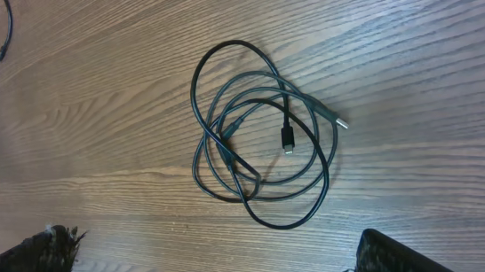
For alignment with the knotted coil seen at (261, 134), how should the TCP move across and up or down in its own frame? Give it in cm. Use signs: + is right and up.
(5, -6)

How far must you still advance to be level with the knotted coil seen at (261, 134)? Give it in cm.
23

